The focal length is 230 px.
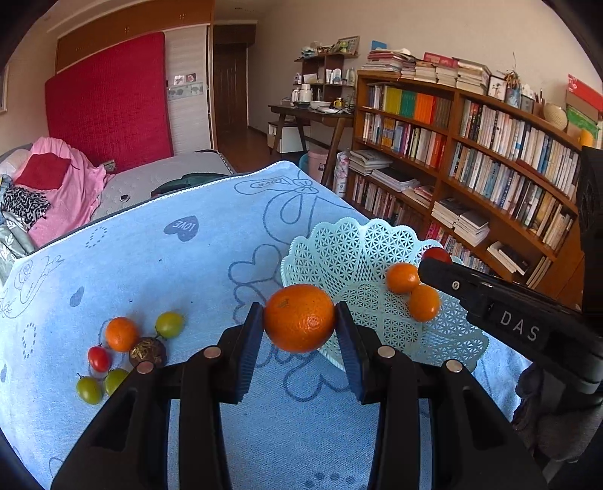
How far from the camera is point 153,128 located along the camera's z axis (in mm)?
2106

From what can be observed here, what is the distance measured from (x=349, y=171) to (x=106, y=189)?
202.1cm

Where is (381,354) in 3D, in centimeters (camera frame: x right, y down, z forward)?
(3.0, 3.9, 7.5)

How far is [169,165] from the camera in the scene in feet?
5.310

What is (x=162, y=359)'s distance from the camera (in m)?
0.175

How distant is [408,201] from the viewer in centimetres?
135.3

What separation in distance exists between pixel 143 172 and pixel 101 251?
5.556 ft

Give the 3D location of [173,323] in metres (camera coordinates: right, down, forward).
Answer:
(-0.125, 0.075, 0.199)

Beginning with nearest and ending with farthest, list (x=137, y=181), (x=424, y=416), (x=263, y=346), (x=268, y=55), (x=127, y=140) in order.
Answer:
(x=424, y=416) < (x=263, y=346) < (x=137, y=181) < (x=127, y=140) < (x=268, y=55)

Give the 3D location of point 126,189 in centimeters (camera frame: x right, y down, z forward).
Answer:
(-124.9, -43.5, 130.4)

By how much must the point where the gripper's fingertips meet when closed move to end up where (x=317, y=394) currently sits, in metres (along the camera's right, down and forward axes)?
(0.016, 0.090, 0.040)

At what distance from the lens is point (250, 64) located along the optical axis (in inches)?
149.07

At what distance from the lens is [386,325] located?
0.218 m

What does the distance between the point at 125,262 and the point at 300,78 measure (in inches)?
103.15

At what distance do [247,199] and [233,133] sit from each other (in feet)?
15.303

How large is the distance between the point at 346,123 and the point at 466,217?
1105mm

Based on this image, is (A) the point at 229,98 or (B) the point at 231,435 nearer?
(B) the point at 231,435

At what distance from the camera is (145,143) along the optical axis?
7.043 feet

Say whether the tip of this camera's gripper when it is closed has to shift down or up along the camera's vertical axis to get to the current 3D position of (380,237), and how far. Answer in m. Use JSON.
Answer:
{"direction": "up", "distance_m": 0.049}

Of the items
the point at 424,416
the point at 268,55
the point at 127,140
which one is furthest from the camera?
the point at 268,55

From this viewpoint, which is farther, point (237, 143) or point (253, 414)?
point (237, 143)

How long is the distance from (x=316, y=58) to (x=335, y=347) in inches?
101.91

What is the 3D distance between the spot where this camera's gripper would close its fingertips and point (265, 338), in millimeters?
105

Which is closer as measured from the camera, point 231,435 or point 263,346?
point 231,435

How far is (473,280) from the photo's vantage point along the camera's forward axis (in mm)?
97

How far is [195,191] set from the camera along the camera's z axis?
0.457 metres

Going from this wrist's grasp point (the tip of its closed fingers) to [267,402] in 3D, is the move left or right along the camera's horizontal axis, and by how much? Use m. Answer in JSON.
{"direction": "left", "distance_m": 0.026}
